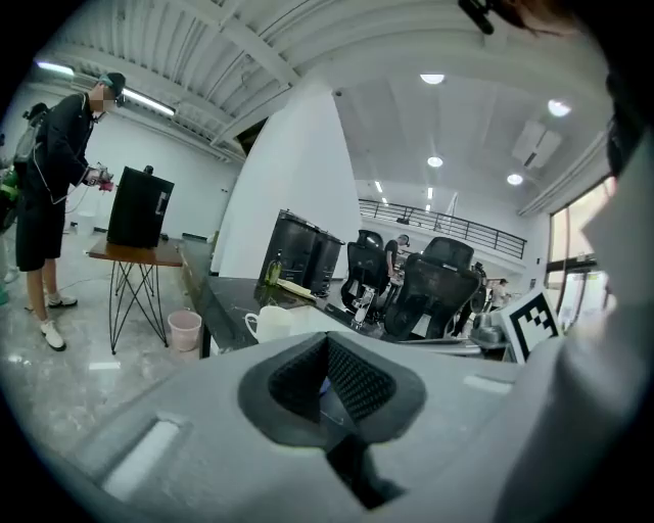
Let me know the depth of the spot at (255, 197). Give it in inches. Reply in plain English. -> Along the camera's viewing axis, the spot at (255, 197) is 41.8 inches out.
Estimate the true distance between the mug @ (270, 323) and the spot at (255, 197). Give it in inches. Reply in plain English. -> The distance separating the mug @ (270, 323) and the spot at (255, 197) is roughly 41.7 inches.
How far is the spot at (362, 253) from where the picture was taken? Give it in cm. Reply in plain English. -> Measured from the camera, the spot at (362, 253) is 148.5 centimetres away.
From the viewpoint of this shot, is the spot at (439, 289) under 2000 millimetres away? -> yep
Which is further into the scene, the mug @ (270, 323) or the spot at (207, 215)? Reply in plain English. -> Of the mug @ (270, 323) and the spot at (207, 215), the more remote from the camera is the spot at (207, 215).
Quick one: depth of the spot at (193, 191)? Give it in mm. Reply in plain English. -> The spot at (193, 191) appears at a camera distance of 3010 millimetres.
